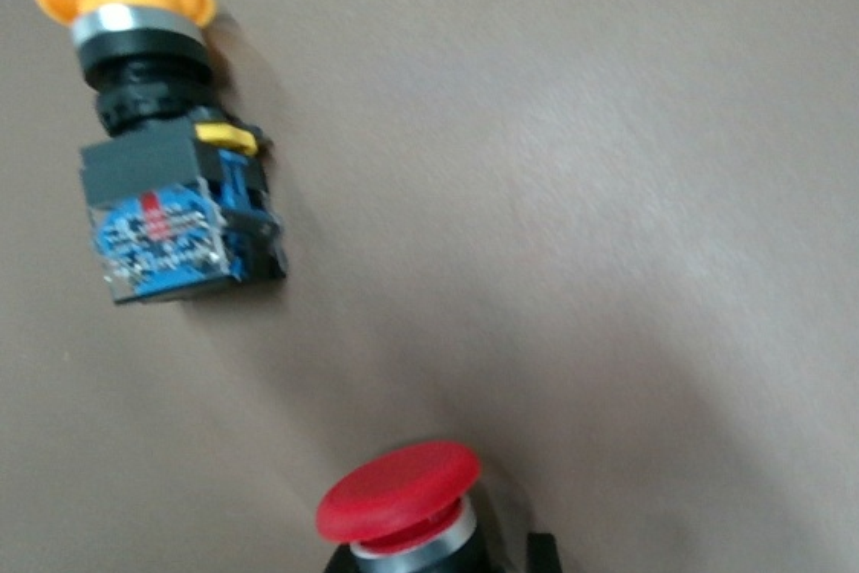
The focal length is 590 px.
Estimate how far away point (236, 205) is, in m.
0.145
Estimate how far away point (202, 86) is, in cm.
14.7
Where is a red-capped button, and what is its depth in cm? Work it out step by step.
Position in the image: (395, 501)
Endpoints: (325, 537), (477, 461)
Span in the image = sqrt((477 - 325)^2 + (537 - 461)^2) = 170 px
Physical span: about 3.8 cm
Depth = focal length * physical span / span in the image = 590 * 3.8 / 170 = 13.2 cm
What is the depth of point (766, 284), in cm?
14.5
